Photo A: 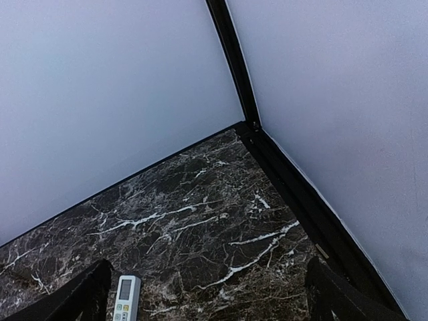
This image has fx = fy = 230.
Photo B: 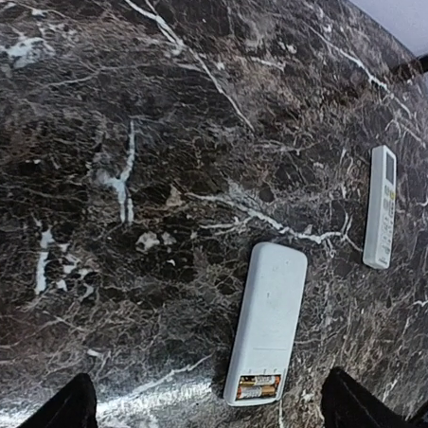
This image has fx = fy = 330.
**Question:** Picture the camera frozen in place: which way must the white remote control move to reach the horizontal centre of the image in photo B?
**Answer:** left

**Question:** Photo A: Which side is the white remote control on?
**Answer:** left

